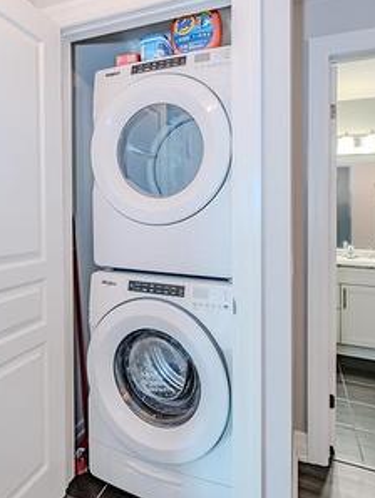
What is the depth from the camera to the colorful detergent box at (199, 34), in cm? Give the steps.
Edges: (170, 37), (222, 27)
Physical size across the line of sight ≈ 21.3 cm
Size in pixels = √((222 − 170)² + (37 − 27)²) = 53 px
Focal length ≈ 360 px
Depth = focal length × physical size ÷ size in pixels = 360 × 21.3 ÷ 53 = 144.7 cm
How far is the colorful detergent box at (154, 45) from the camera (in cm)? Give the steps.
Edges: (139, 48), (172, 48)
Physical size across the line of sight ≈ 13.8 cm
Size in pixels = 172 − 139 = 33 px
Depth = focal length × physical size ÷ size in pixels = 360 × 13.8 ÷ 33 = 150.5 cm
